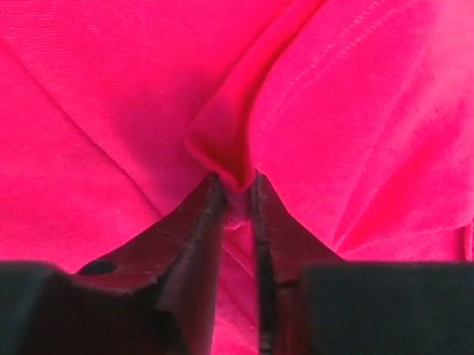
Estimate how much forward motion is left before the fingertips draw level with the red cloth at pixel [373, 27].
3.7 cm forward.
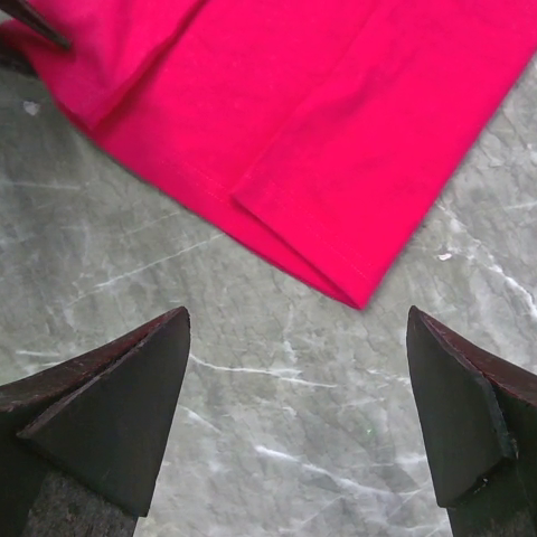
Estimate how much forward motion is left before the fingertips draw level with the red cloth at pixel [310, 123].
14.9 cm forward.
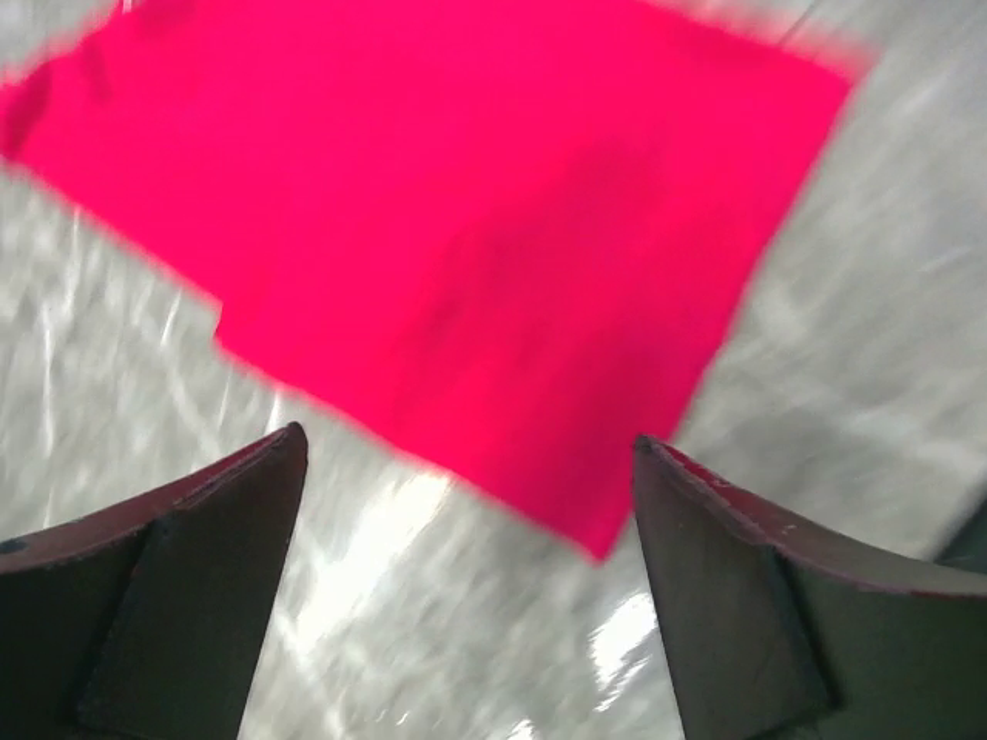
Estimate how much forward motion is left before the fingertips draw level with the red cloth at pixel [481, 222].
17.6 cm forward.
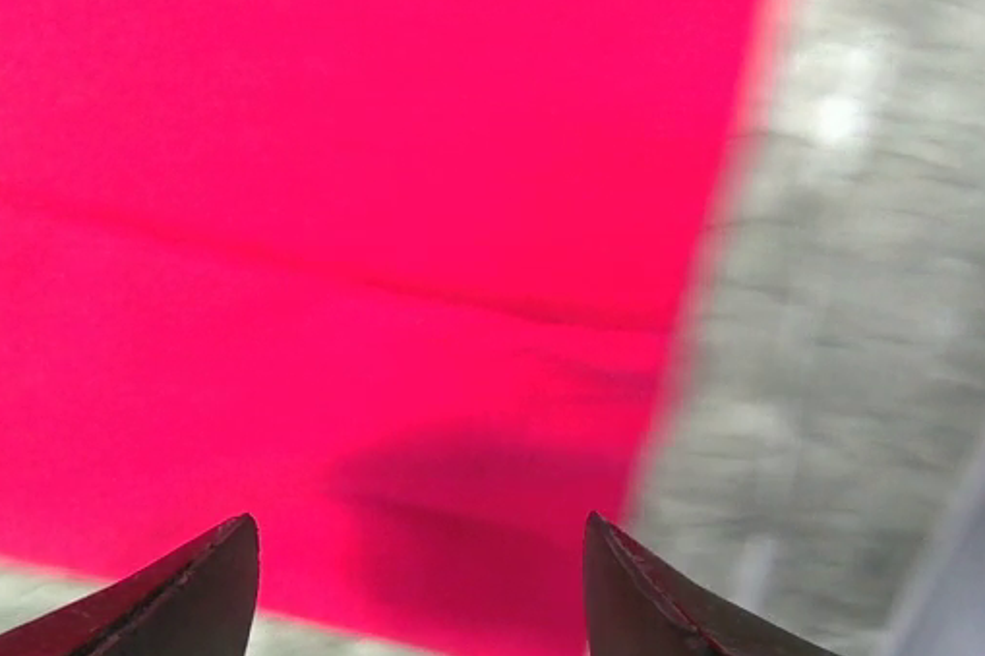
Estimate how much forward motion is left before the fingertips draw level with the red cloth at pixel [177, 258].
5.3 cm forward.
